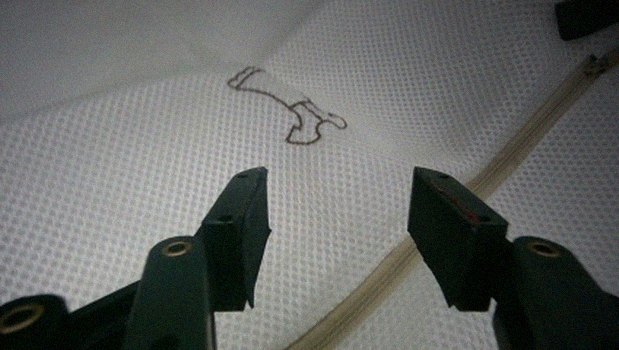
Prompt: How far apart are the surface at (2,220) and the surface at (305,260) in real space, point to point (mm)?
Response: Approx. 144 millimeters.

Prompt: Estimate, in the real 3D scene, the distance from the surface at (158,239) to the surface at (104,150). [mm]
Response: Approx. 67 millimeters.

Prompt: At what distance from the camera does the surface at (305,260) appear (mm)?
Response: Approx. 156 millimeters.

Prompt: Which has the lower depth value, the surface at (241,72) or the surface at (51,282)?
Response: The surface at (51,282).

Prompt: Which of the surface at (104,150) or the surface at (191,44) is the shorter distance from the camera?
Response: The surface at (104,150).

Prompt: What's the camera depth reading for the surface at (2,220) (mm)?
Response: Approx. 148 millimeters.

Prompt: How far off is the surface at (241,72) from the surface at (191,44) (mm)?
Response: Approx. 68 millimeters.

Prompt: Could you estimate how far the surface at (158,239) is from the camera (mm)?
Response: Approx. 153 millimeters.

